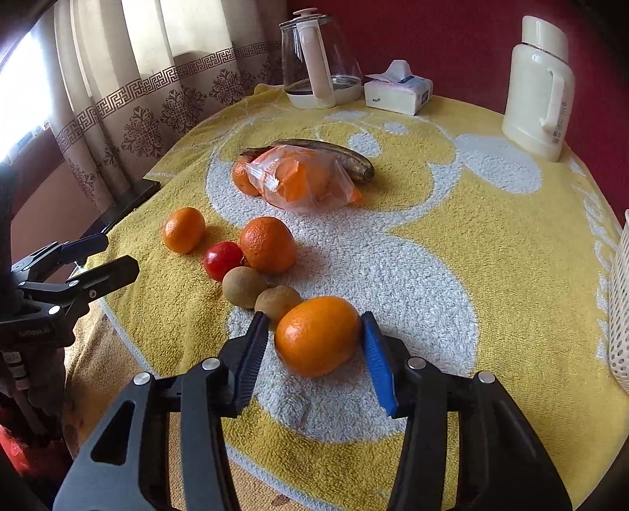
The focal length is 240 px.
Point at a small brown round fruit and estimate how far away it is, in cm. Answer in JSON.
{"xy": [243, 284], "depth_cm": 13.9}
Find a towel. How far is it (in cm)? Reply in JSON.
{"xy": [477, 249], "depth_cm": 14.9}
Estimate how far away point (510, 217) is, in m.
0.16
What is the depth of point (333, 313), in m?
0.11
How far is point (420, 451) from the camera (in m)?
0.04
